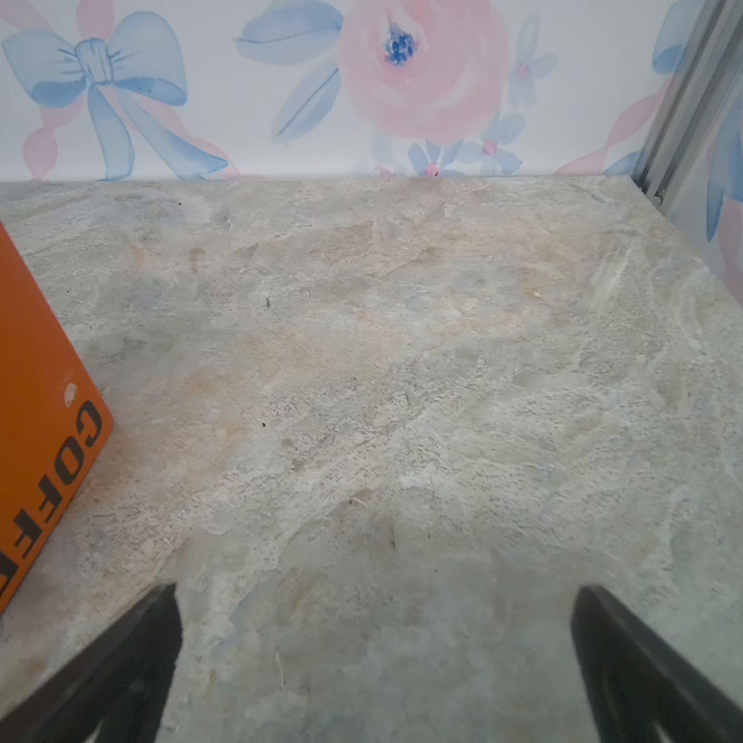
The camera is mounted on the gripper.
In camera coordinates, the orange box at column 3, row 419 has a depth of five inches.
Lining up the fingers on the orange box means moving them five inches to the left and one inch up.
